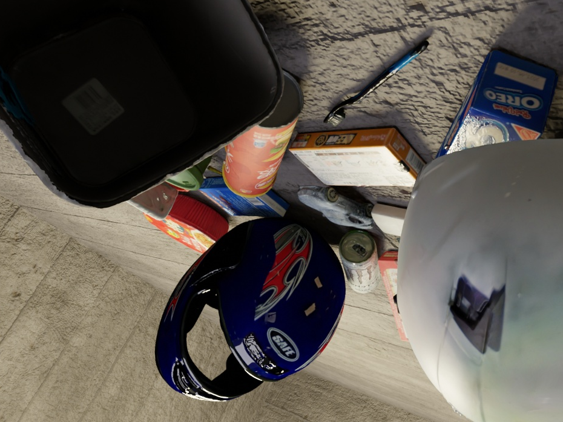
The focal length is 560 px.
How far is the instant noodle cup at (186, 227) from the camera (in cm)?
113.3
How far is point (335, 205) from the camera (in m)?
0.719
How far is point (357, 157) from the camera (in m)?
0.612
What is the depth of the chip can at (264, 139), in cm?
63.8
